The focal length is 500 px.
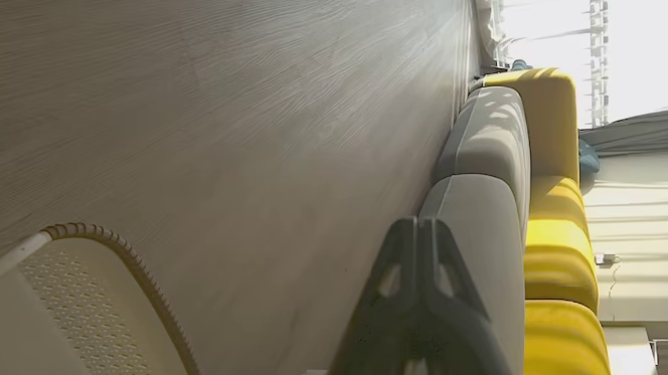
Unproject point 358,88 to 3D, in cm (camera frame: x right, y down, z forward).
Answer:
(6.6, -27.1, 135.6)

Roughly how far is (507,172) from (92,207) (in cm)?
160.6

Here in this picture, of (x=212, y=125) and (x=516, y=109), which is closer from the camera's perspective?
(x=212, y=125)

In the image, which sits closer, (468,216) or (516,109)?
(468,216)

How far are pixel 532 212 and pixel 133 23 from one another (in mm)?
2299

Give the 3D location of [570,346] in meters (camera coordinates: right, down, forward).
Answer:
(0.858, 0.589, 1.687)

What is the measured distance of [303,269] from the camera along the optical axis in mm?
1030

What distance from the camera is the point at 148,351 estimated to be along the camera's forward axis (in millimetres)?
500

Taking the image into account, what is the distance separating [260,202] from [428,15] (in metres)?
1.58

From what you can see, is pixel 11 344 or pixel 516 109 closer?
pixel 11 344

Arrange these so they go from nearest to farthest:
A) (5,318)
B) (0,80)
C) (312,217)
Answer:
(5,318)
(0,80)
(312,217)

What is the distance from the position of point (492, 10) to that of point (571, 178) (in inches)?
58.45

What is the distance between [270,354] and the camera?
0.90m

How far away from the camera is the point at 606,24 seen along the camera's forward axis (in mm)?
3380

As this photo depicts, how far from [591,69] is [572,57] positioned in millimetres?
175

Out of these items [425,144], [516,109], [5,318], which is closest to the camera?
[5,318]

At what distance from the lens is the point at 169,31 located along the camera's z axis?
731 mm

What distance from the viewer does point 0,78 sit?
52.3 centimetres

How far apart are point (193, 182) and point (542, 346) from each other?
4.827 feet

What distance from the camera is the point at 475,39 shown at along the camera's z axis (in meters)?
3.44

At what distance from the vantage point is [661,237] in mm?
2625

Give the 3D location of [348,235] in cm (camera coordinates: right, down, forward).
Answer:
(3.6, 11.9, 123.5)

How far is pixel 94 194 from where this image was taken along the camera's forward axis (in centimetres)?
61.1
